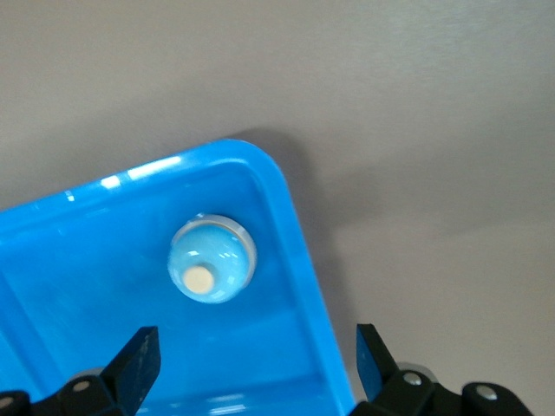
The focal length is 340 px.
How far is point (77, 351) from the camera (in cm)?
31.1
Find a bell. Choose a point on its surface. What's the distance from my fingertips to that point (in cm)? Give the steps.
Where the fingertips would meet: pixel (257, 331), depth ≈ 16.4 cm
Bell: pixel (212, 260), depth ≈ 22.5 cm
Forward = object depth − fingertip depth = 22.5 − 16.4 = 6.1 cm
Right of the fingertips ≈ -3.4 cm
Down from the fingertips ≈ -2.6 cm
Total distance = √(forward² + right² + down²) = √(6.1² + (-3.4)² + (-2.6)²) = 7.5 cm
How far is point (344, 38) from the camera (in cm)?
20.8
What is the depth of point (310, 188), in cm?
24.0
